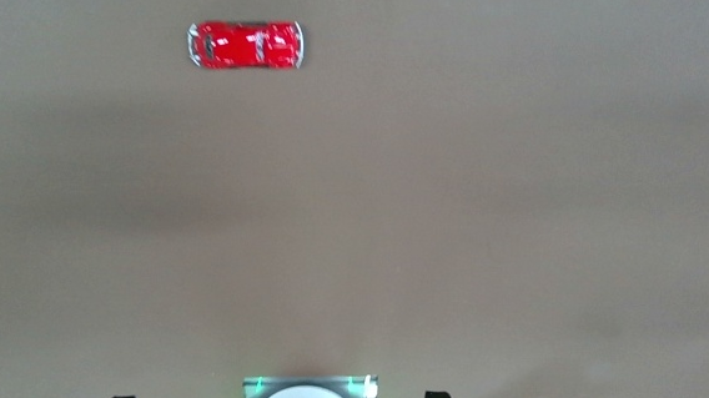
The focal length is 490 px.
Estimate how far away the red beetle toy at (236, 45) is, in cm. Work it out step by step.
Real size ≈ 11.9 cm
Endpoints: (189, 45), (303, 45)
Apparent size = 303 − 189 = 114 px
Depth = focal length × real size ÷ apparent size = 490 × 11.9 ÷ 114 = 51.1 cm
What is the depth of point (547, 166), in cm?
57.1
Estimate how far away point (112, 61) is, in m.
0.51
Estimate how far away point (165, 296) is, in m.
0.64
